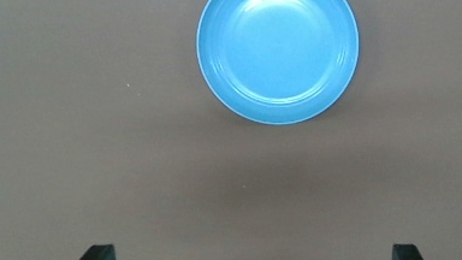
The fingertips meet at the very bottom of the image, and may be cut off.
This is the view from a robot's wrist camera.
Determine the vertical component, in the gripper camera image, of the blue plate at (x=278, y=43)'s offset from the gripper's pointing line.
a) up by 0.068 m
b) down by 0.068 m
Answer:
a
How far is the blue plate at (x=278, y=43) laterally from where the fingertips are?
Answer:
right by 0.001 m
How far ahead along the tool axis is the blue plate at (x=278, y=43) from the TCP?
a) 0.430 m
b) 0.693 m
Answer:
a
